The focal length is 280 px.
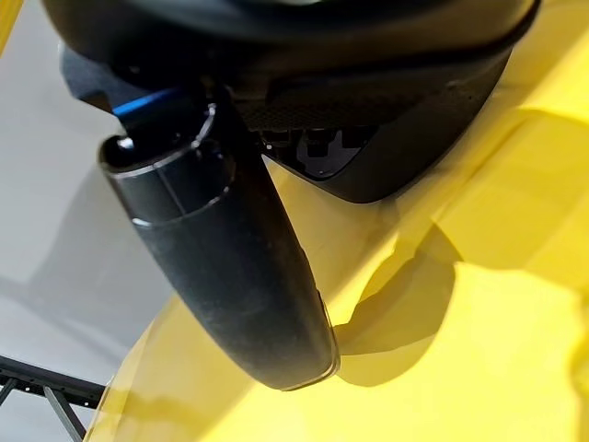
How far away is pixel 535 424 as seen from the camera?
0.070m

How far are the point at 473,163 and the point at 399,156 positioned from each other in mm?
31

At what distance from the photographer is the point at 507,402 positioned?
0.077m

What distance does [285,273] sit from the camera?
0.066 metres

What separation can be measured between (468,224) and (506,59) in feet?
0.291

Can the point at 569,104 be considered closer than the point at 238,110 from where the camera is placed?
No

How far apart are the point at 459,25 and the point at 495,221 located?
83 millimetres

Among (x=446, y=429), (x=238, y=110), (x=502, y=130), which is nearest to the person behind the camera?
(x=238, y=110)

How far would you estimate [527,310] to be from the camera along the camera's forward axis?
0.274ft

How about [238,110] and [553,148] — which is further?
[553,148]

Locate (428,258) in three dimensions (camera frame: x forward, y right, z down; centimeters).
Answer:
(11.5, 5.5, 1.2)

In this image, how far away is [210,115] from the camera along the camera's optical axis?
51 mm

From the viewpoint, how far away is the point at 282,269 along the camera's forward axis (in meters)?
0.065

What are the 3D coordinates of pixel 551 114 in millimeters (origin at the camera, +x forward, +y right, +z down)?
(106, 98, -44)

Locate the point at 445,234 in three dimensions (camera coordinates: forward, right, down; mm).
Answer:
(115, 62, 2)

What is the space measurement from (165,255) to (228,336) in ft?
0.085

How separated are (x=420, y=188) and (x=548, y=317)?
7.5 cm

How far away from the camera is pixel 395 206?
0.144 meters

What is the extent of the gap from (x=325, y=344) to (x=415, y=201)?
0.287 ft

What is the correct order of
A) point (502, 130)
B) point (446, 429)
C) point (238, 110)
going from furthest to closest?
1. point (502, 130)
2. point (446, 429)
3. point (238, 110)

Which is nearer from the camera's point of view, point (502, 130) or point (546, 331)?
point (546, 331)

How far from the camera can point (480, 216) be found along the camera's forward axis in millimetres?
109

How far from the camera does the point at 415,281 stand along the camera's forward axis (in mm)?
114
